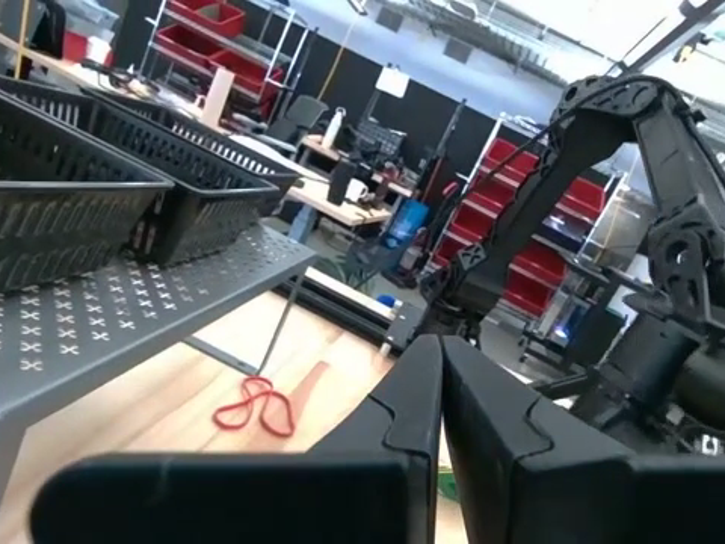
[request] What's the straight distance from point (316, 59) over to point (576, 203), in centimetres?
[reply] Estimated: 239.8 cm.
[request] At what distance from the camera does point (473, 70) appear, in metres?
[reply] Maybe 3.842 m.
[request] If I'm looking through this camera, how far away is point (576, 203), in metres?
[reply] It's roughly 3.599 m from the lens.
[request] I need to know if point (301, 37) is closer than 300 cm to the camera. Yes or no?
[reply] no
